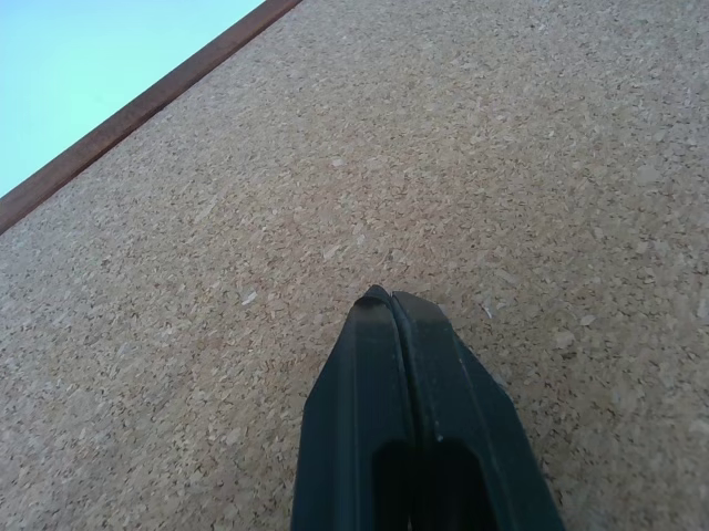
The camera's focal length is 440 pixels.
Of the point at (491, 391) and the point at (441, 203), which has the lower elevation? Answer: The point at (441, 203).
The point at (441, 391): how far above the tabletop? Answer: 27 mm.
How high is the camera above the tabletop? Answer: 93 mm.
